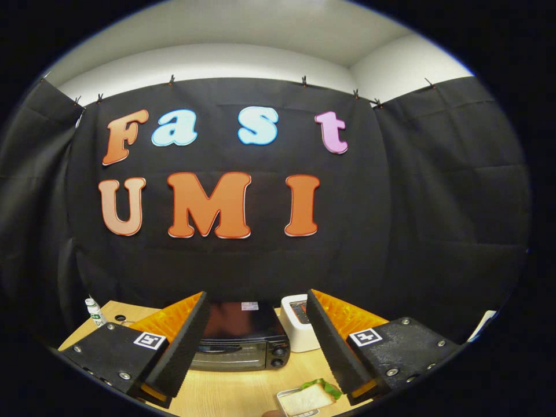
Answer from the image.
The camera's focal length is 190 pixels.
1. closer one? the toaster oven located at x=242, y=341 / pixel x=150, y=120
The toaster oven located at x=242, y=341, by the look of it.
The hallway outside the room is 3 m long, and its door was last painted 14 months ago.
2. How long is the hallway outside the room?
The hallway outside the room is 3 m long.
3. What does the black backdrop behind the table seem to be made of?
Fabric
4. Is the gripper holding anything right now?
No, its jaws are open and nothing is held between them.
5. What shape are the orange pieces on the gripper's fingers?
Roughly triangular
